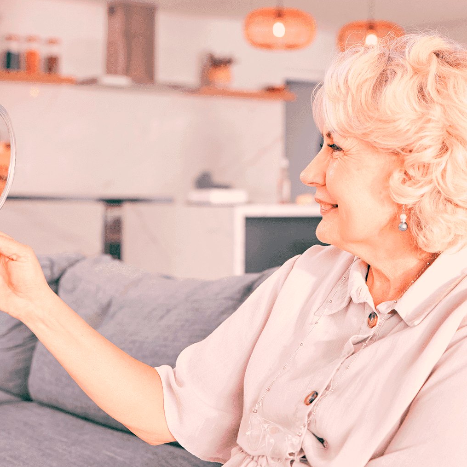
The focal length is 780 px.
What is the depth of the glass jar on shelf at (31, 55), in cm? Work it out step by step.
Edge pixels: (32, 35), (32, 74)
Real size ≈ 32.5 cm
Size in pixels = 74 - 35 = 39 px
Depth = focal length * real size / size in pixels = 780 * 32.5 / 39 = 650.0 cm
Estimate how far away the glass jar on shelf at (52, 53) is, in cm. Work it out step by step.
Edge pixels: (52, 37), (51, 74)
Real size ≈ 31.5 cm
Size in pixels = sqrt((52 - 51)^2 + (74 - 37)^2) = 37 px
Depth = focal length * real size / size in pixels = 780 * 31.5 / 37 = 664.1 cm
